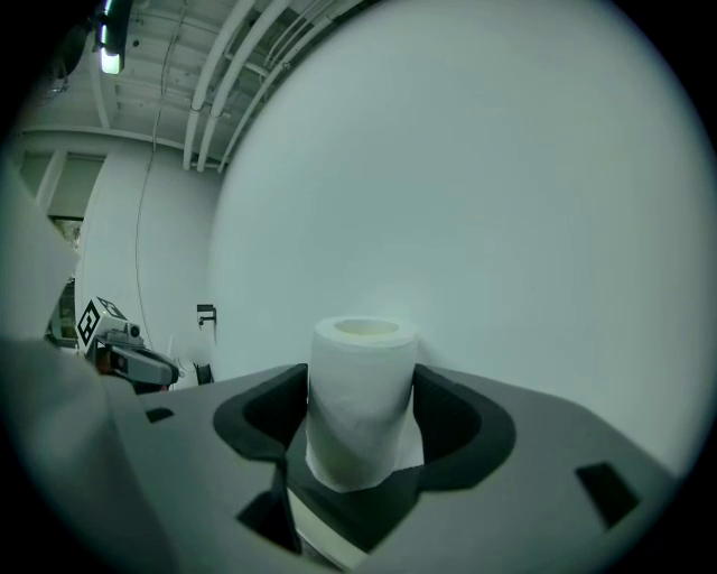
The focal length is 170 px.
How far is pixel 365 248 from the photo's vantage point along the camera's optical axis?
0.15m

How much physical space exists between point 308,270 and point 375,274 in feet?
0.34

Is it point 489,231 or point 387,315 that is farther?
point 387,315

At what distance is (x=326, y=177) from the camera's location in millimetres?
202

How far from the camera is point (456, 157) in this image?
0.10 m

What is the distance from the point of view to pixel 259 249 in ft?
1.11

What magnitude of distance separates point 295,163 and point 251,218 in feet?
0.75

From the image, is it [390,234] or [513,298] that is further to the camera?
[390,234]

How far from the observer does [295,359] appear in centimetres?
22.8

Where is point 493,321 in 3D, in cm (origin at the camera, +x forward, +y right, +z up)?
(8.9, 8.5, -2.3)

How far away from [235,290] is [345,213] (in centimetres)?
47.8

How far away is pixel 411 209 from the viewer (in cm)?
12.8

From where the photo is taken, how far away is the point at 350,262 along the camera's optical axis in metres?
0.17

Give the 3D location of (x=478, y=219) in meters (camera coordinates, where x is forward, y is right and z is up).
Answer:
(0.096, 0.081, 0.044)

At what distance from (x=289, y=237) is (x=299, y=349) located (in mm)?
170

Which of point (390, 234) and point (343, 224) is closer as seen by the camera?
point (390, 234)

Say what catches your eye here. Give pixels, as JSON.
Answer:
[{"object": "white sheet", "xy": [326, 546]}, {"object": "roll", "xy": [361, 394]}]

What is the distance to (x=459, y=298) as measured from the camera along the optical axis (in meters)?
0.10
